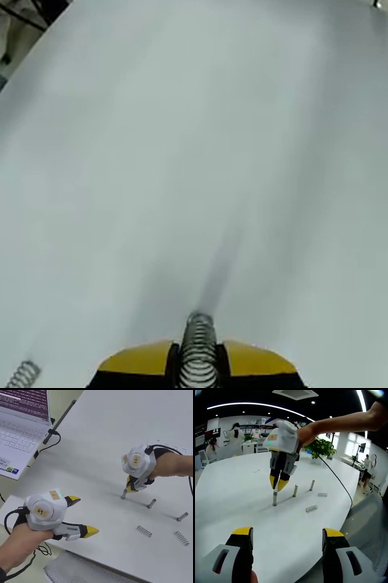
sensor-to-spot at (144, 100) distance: 23.6 centimetres
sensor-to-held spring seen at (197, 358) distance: 10.8 centimetres
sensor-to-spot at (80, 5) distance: 27.7 centimetres
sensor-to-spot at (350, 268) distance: 19.8 centimetres
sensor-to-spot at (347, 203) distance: 21.3 centimetres
